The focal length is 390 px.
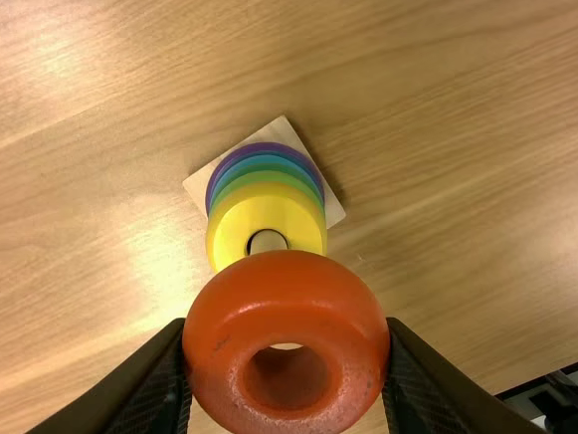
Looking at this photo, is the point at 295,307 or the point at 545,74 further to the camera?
the point at 545,74

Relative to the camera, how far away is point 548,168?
0.988 feet

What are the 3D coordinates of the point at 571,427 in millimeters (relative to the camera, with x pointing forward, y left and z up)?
(346, -248, -185)

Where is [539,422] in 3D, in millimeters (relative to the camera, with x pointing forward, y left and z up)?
(361, -230, -189)

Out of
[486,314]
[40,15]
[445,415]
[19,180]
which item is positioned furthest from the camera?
[486,314]

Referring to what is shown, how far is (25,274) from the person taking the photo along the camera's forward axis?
11.25 inches

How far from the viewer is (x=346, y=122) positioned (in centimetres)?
28.1

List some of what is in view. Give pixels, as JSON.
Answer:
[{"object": "yellow ring", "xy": [225, 234]}, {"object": "orange ring", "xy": [286, 284]}]

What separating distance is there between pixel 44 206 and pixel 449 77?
1.009 ft

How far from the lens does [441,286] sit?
315mm

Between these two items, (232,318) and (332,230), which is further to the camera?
(332,230)

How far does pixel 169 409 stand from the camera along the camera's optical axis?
0.078 metres

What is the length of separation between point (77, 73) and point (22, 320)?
190 millimetres

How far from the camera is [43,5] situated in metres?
0.248

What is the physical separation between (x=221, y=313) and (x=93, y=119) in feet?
0.796

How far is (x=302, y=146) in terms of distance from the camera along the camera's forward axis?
0.866 ft

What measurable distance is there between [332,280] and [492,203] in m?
0.270

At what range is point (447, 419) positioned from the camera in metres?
0.062
